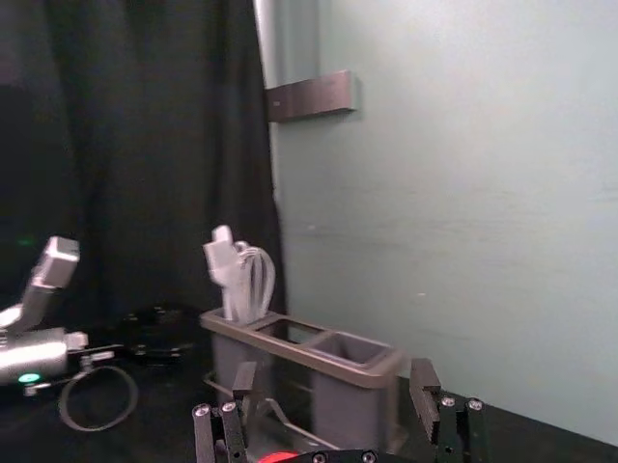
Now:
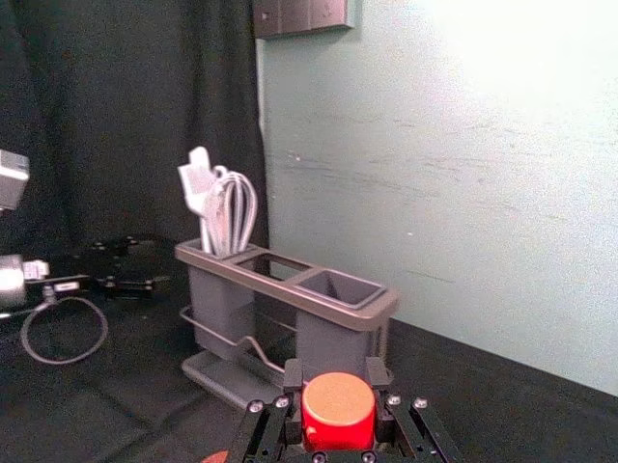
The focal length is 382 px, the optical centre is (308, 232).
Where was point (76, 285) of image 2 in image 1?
[111, 354]
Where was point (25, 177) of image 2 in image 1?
[75, 258]
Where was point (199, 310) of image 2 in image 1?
[222, 374]
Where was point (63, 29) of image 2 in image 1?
[105, 127]
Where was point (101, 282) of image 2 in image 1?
[133, 350]
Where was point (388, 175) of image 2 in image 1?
[397, 238]
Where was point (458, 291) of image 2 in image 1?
[475, 349]
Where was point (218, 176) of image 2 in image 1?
[239, 250]
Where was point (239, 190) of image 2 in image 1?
[259, 262]
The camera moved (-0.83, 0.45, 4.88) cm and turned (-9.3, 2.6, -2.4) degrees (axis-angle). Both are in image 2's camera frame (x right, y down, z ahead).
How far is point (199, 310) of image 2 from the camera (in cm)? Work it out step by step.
Match in image 1: (222, 374)
Lens distortion: small
Corrected for the turn = (222, 374) rotated by (9.3, -2.6, 2.4) degrees = (203, 304)
Shift in y = 304 - 310 = -6 px, too small to triangulate
Depth by eye ~ 40.9 cm
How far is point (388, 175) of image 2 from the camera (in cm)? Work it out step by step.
Match in image 1: (397, 238)
Lens distortion: small
Corrected for the turn = (397, 238) rotated by (9.3, -2.6, 2.4) degrees = (381, 179)
Shift in x = 381 - 388 = -7 px, too small to triangulate
Depth by eye ~ 83.9 cm
